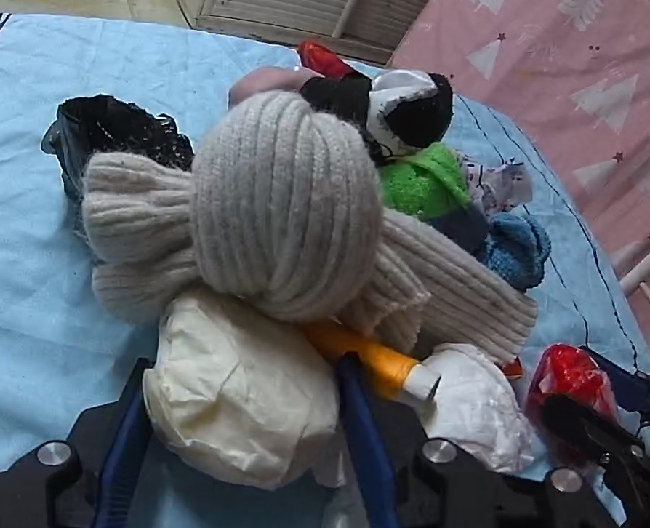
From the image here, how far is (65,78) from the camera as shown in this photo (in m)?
0.18

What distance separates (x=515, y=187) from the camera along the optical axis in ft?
0.74

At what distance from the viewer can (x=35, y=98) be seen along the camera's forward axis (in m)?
0.17

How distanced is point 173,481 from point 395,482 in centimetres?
6.6

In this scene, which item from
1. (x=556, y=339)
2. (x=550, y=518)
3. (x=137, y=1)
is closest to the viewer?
(x=550, y=518)

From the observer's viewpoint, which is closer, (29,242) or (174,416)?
(174,416)

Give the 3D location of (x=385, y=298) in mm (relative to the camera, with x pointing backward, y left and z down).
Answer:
(-126, -17, 10)

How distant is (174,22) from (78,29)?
6.256 ft

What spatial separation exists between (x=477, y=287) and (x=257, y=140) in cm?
9.8

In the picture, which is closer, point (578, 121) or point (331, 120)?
point (331, 120)

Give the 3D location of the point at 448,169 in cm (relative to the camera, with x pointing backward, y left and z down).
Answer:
(-15.7, -4.6, -3.4)

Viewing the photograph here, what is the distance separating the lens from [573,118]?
1.24 meters

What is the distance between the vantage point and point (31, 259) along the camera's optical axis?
4.89 inches

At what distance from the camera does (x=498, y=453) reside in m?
0.13

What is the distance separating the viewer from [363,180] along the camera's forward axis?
0.10 m

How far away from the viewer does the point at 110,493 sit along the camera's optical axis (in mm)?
65

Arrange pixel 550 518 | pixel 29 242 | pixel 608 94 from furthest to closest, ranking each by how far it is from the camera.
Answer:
1. pixel 608 94
2. pixel 29 242
3. pixel 550 518

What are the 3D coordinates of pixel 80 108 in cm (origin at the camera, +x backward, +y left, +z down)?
(-10.1, 6.4, -4.2)

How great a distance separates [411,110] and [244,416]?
4.92 inches

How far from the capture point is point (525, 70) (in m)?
1.32

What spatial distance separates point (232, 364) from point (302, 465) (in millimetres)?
30

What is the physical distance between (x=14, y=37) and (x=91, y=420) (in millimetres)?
228
